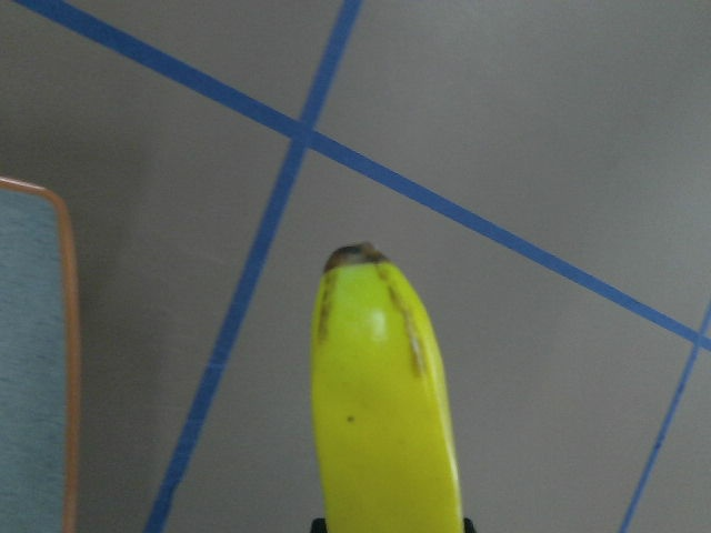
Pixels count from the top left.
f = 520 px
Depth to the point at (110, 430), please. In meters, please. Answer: 0.259 meters
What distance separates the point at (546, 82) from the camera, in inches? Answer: 12.8 inches
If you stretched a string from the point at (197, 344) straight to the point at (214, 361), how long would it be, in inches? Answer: 0.5 inches
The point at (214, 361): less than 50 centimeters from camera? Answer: Yes
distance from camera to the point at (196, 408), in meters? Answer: 0.274 meters
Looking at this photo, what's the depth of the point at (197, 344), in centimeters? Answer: 26.9 centimeters
